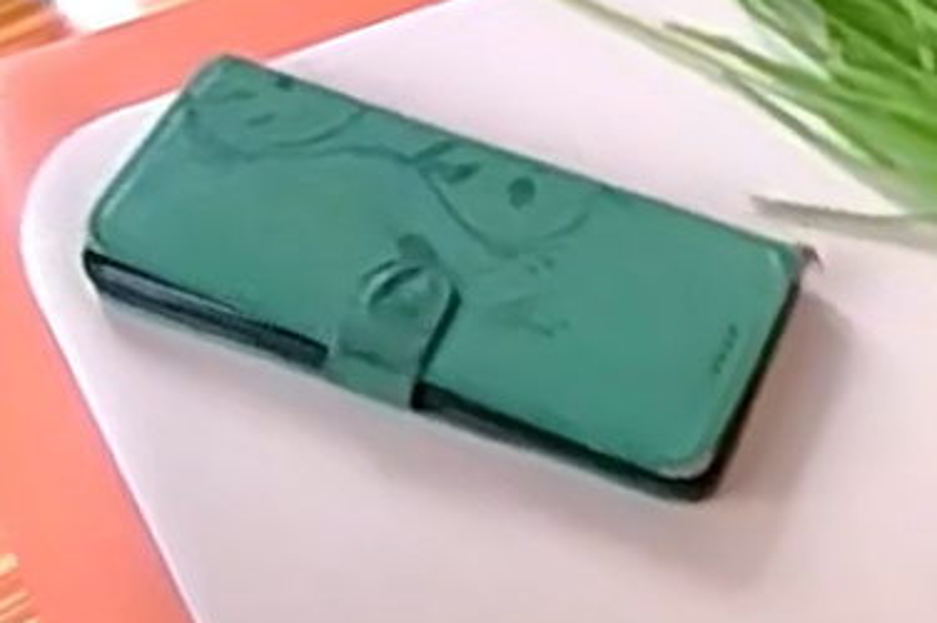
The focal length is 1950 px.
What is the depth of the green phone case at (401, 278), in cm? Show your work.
Opposite edges: (118, 168), (760, 387)
True span ≈ 16.6 cm
Apparent span = √((760 - 118)² + (387 - 168)²) = 678 px
Distance from the camera = focal length · true span / apparent span = 1950 · 16.6 / 678 = 47.7 cm
